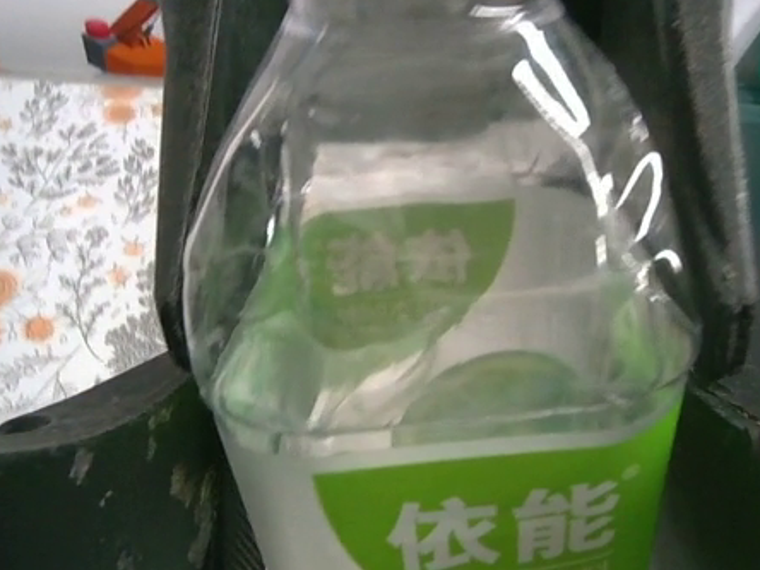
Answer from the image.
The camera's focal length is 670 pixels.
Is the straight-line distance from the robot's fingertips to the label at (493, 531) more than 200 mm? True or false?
false
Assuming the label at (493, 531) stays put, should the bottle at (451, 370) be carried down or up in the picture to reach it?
down
